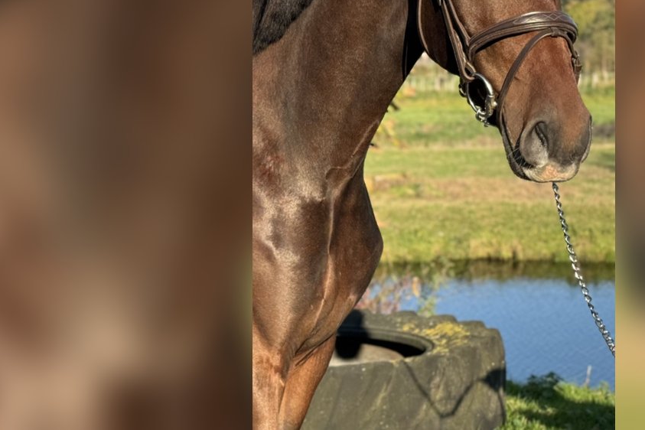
Estimate how far from the lens the metal lead chain at (577, 273) is. No need to be exact.
7 ft
